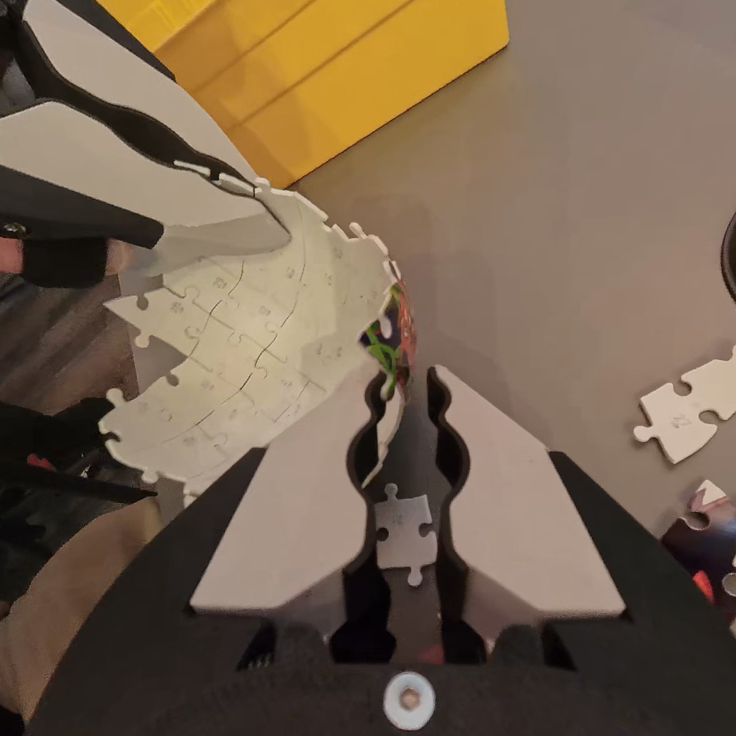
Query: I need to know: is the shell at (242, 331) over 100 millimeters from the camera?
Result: Yes.
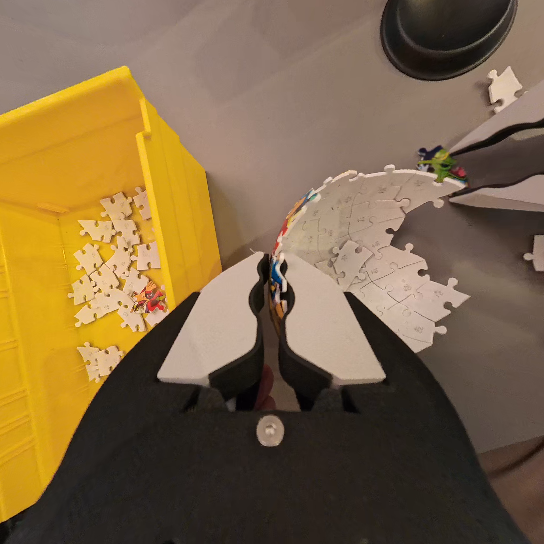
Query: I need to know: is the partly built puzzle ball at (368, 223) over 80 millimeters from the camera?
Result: Yes.
